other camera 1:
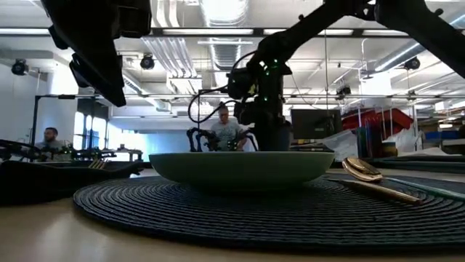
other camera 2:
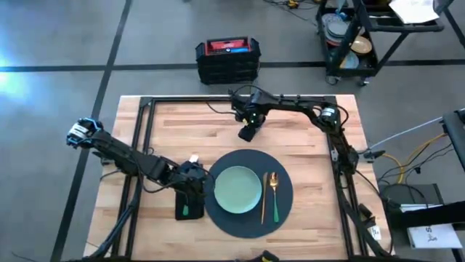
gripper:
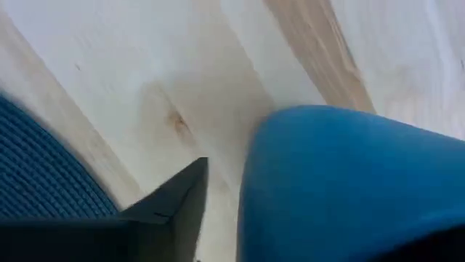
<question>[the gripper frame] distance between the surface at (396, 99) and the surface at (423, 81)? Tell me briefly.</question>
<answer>Roughly 16 millimeters.</answer>
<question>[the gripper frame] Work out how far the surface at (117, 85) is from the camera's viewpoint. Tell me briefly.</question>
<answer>123 millimeters, roughly.</answer>
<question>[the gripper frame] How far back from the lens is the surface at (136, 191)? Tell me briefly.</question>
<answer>Around 141 millimeters.</answer>
